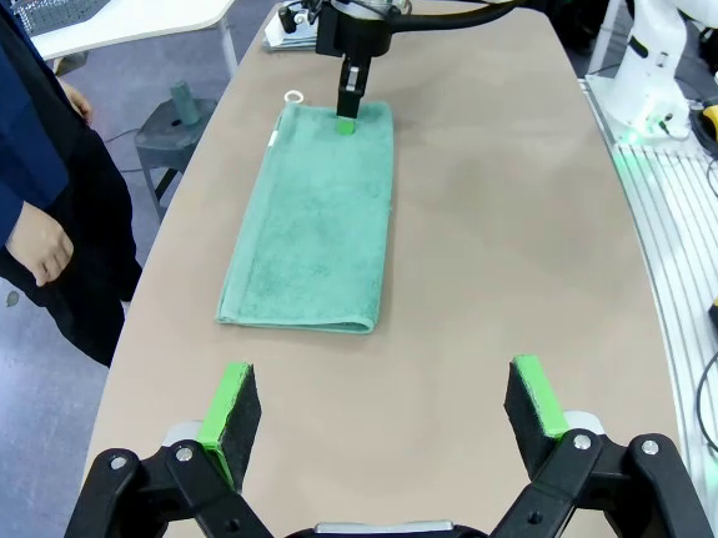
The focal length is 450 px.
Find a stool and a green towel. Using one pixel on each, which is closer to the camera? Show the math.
Stool: pixel (165, 141), depth ≈ 132.2 cm
Green towel: pixel (310, 251), depth ≈ 50.0 cm
Depths: 50.0 < 132.2
Closer: green towel
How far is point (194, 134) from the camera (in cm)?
133.7
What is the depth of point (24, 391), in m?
1.243
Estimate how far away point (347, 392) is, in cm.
40.8
